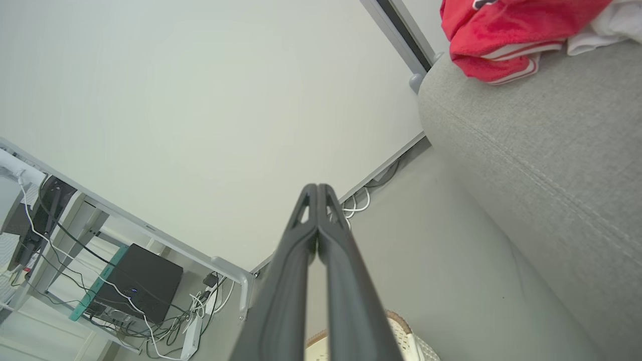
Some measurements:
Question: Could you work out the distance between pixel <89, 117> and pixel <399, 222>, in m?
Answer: 0.929 meters

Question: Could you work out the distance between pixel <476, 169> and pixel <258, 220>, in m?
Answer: 0.747 meters

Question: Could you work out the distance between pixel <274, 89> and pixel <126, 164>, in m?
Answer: 0.515 meters

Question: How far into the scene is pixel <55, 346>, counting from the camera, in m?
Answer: 1.757 meters

